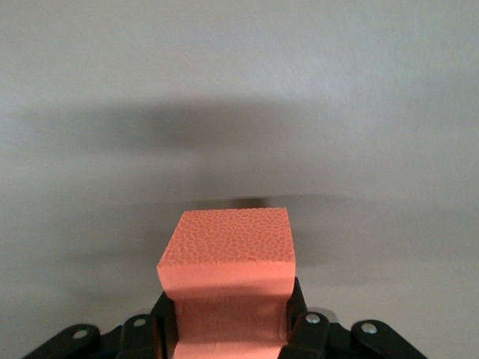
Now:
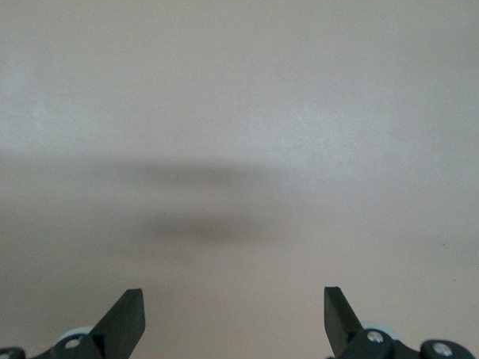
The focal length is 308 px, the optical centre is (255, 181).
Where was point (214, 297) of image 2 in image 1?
out of view
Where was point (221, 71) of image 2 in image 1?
out of view
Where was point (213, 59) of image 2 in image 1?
out of view
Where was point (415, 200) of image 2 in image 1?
out of view
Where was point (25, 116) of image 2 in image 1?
out of view
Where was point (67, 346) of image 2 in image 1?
on the gripper
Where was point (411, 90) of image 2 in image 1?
out of view
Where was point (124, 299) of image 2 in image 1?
on the gripper
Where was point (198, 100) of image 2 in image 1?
[117, 26]
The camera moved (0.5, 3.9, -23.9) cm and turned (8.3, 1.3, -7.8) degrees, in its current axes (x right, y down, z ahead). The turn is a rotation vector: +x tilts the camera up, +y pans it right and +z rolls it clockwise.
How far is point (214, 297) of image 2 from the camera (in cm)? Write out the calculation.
Match in image 1: out of view, so can't triangulate
Depth ≈ 44.9 cm
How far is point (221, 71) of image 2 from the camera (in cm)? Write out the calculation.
Match in image 1: out of view, so can't triangulate
Depth ≈ 42.4 cm
